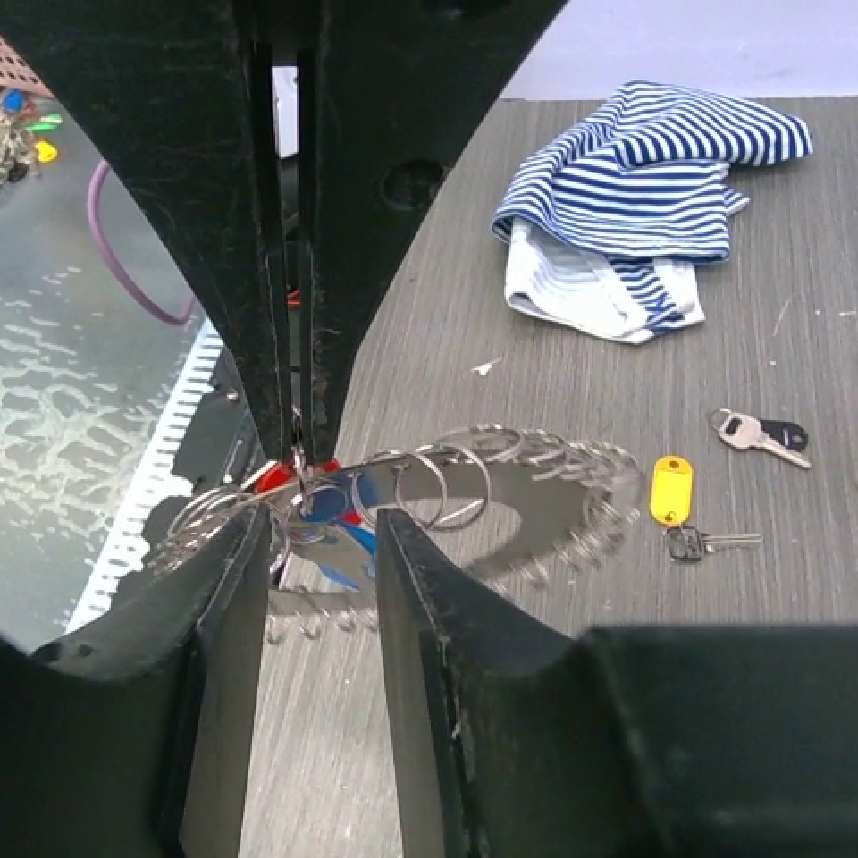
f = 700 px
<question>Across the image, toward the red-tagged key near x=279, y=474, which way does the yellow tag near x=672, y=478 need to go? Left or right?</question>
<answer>left</answer>
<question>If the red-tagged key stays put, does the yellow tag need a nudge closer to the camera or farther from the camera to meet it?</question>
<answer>closer</answer>
